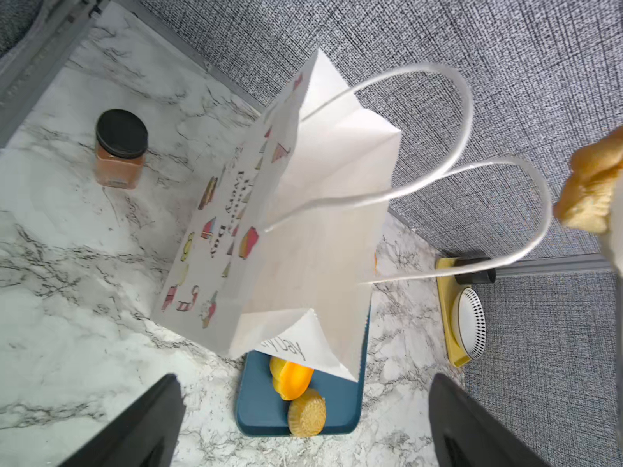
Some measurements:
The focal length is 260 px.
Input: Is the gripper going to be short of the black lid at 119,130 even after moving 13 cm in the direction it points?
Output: Yep.
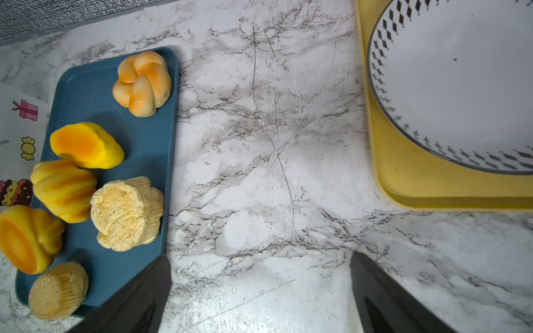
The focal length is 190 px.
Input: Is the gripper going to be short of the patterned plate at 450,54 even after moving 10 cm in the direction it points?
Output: Yep.
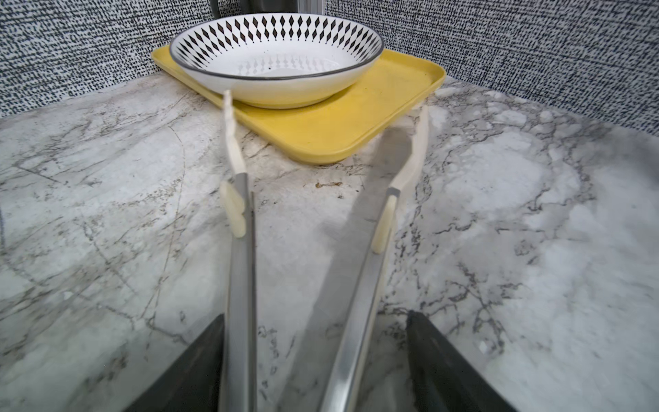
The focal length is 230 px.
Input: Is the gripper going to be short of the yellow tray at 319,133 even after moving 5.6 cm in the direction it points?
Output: Yep.
